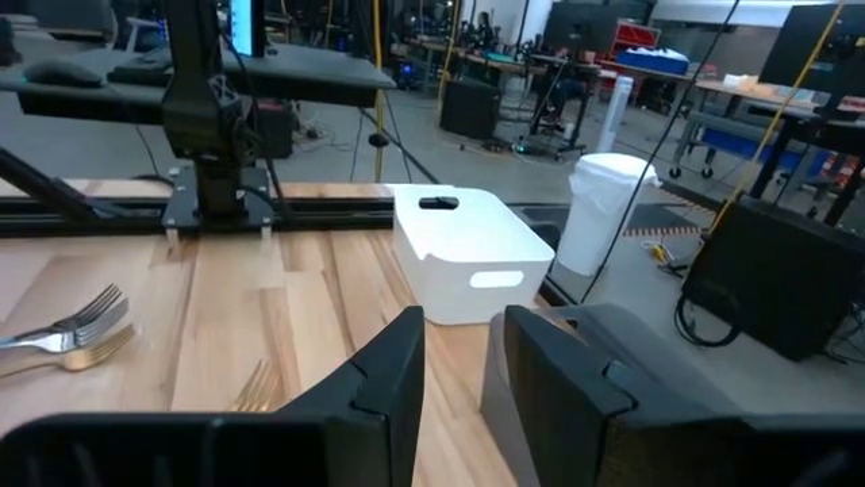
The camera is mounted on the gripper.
Input: How should I move, left or right, to get my gripper in line with the gold fork @ column 257, row 394?
Output: left
Input: How deep is the gold fork @ column 257, row 394 relative to the fingertips, in the gripper's pointing direction?
Output: ~18.1 cm
Input: In the wrist-mounted camera's frame, is an up or a down shift needed to point at the gold fork @ column 257, row 394?
Output: down
